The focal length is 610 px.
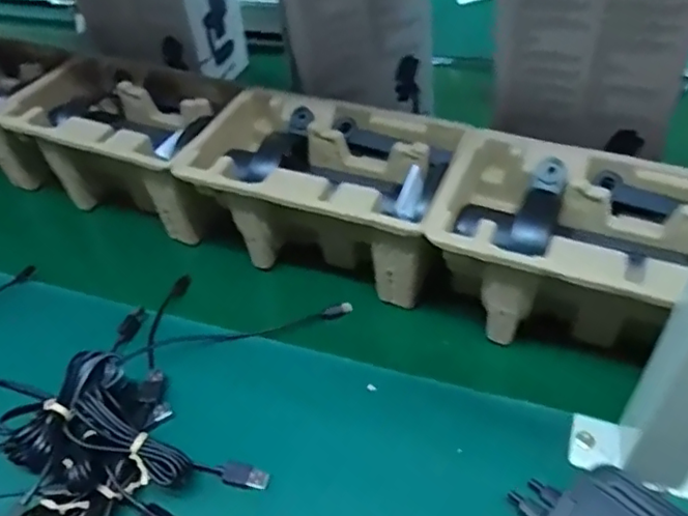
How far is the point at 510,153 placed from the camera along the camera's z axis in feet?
1.65

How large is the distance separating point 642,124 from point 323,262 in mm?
302

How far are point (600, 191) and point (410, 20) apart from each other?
0.28m

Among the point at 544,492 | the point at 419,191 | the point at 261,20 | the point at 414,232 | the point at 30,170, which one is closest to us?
the point at 544,492

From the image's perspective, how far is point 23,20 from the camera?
0.98 m

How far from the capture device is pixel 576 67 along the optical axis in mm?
509

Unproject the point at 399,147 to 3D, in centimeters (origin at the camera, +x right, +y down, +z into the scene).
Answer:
(4.7, -9.3, 51.5)

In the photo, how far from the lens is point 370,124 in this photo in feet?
1.83

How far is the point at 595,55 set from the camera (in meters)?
0.50

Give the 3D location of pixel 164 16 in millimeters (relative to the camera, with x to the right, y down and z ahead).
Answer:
(-212, -285, 719)

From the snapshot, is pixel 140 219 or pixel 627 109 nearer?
pixel 627 109

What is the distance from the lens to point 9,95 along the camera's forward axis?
2.069 feet

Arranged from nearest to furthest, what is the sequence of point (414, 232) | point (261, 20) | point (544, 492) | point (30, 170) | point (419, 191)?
point (544, 492) → point (414, 232) → point (419, 191) → point (30, 170) → point (261, 20)

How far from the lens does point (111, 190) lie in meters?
0.64

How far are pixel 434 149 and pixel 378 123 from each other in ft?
0.20

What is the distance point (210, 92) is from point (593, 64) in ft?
1.17

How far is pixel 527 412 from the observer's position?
1.456ft

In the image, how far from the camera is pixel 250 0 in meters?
0.82

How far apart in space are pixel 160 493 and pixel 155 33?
545mm

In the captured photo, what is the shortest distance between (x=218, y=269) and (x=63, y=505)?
24.0 centimetres

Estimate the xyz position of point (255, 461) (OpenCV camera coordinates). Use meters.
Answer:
(-0.062, 0.143, 0.429)

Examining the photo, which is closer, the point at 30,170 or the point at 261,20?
the point at 30,170

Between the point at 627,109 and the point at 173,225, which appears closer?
the point at 627,109
